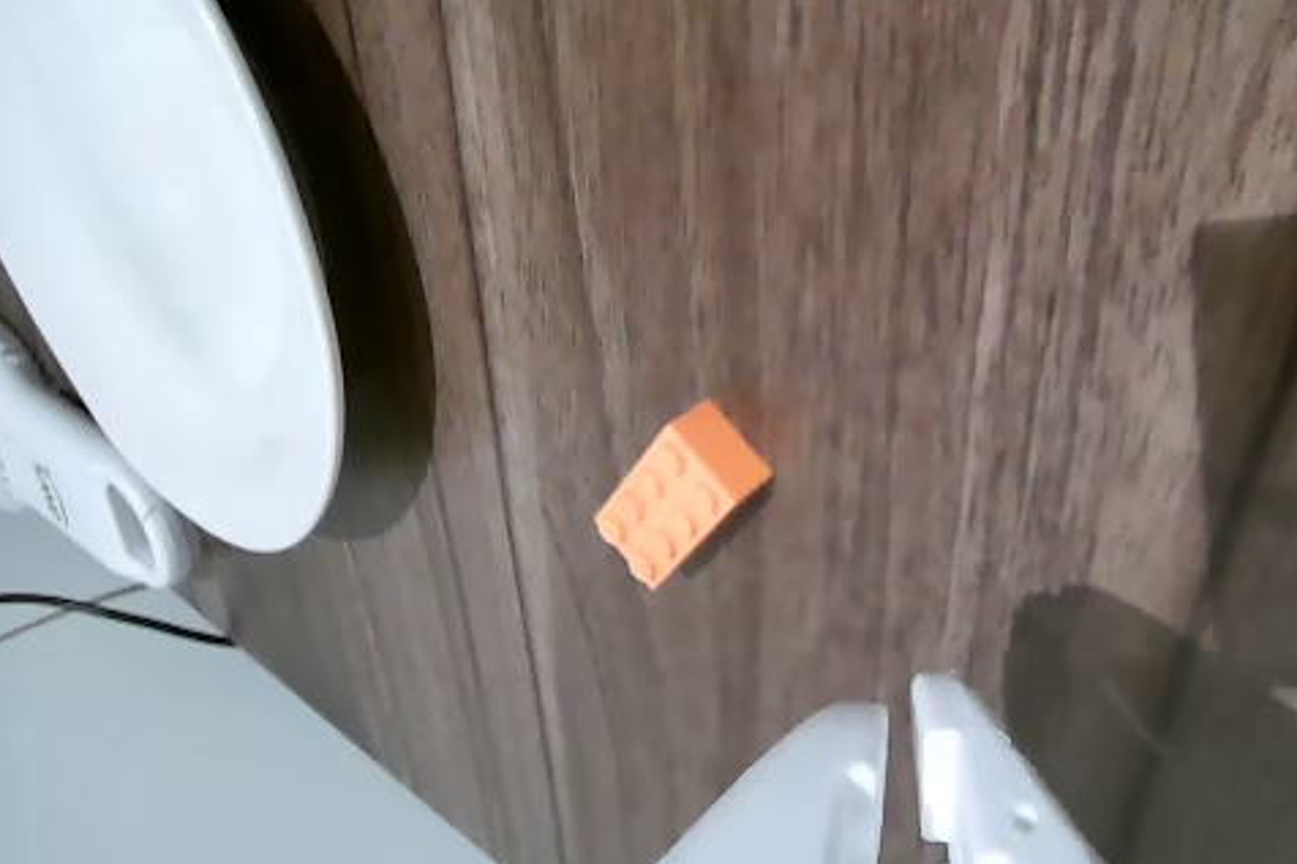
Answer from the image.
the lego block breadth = 1.8 centimeters
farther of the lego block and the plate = the plate
